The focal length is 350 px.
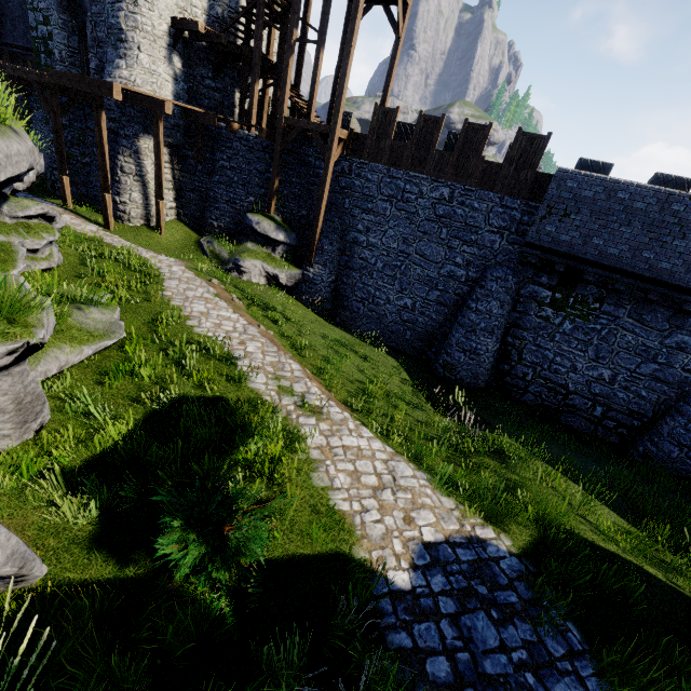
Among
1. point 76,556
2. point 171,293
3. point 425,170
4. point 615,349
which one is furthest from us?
point 425,170

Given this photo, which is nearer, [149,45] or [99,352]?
[99,352]

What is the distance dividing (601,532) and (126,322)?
11.8m

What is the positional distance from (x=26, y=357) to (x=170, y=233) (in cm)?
1594

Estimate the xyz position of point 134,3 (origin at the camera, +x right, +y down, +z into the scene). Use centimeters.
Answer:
(-938, -1519, 1536)

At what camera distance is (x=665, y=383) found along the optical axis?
1259cm

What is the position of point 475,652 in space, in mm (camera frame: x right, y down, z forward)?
(1624, 3834, 4312)

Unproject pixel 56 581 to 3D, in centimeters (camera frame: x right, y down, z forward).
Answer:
(-329, 269, 394)

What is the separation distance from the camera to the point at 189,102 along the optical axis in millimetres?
18719

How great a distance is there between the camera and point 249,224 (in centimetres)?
1727

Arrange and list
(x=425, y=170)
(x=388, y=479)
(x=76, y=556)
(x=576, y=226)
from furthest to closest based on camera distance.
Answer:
(x=425, y=170) > (x=576, y=226) > (x=388, y=479) > (x=76, y=556)

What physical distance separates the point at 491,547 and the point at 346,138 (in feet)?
53.1

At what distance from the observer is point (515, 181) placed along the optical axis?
13.1m

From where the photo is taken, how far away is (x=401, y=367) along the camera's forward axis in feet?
49.3

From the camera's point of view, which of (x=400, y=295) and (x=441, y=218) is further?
(x=400, y=295)

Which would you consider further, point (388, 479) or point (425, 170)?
point (425, 170)

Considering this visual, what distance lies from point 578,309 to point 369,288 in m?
8.93

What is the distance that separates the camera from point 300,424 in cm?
729

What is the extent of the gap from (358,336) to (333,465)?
1018 centimetres

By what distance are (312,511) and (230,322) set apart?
675cm

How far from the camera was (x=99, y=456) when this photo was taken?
5473 mm

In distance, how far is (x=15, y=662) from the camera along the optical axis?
2758 mm

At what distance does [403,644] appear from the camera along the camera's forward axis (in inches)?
166
